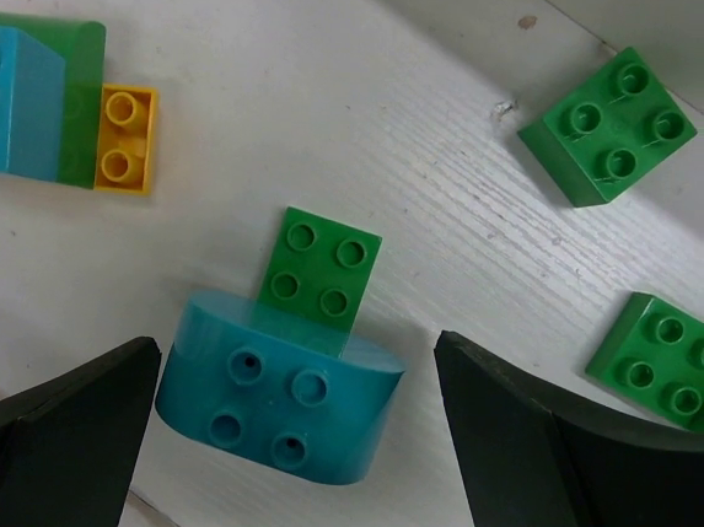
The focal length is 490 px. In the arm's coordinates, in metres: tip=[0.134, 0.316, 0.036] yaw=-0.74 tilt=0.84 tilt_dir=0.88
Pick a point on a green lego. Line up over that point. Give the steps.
Green lego: at (618, 125)
Going straight down, the gripper lands at: (296, 345)
Offset right in the image ≈ 0.093 m
Offset up in the image ≈ 0.062 m
Image right, in the arm's axes = (cos(yaw), sin(yaw)) = (cos(-0.74), sin(-0.74)) = (0.738, -0.674)
Image up, in the arm's axes = (-sin(yaw), cos(yaw)) = (0.674, 0.738)
Move = offset right × image right + offset up × image up = 0.093 × (0.738, -0.674) + 0.062 × (0.674, 0.738) = (0.110, -0.017) m
New position = tip + move = (0.134, 0.316) + (0.110, -0.017) = (0.244, 0.299) m
Distance to move = √(0.110² + (-0.017)²) = 0.111 m
Lined up before the move (within 0.02 m)? 0.111 ≥ 0.02, so no
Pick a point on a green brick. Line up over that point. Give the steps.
Green brick: at (650, 355)
Going straight down, the gripper lands at: (296, 345)
Offset right in the image ≈ 0.110 m
Offset up in the image ≈ -0.005 m
Image right, in the arm's axes = (cos(yaw), sin(yaw)) = (cos(-0.74), sin(-0.74)) = (0.738, -0.674)
Image up, in the arm's axes = (-sin(yaw), cos(yaw)) = (0.674, 0.738)
Move = offset right × image right + offset up × image up = 0.110 × (0.738, -0.674) + (-0.005) × (0.674, 0.738) = (0.078, -0.078) m
New position = tip + move = (0.134, 0.316) + (0.078, -0.078) = (0.212, 0.238) m
Distance to move = √(0.078² + (-0.078)²) = 0.110 m
Lined up before the move (within 0.02 m)? 0.110 ≥ 0.02, so no
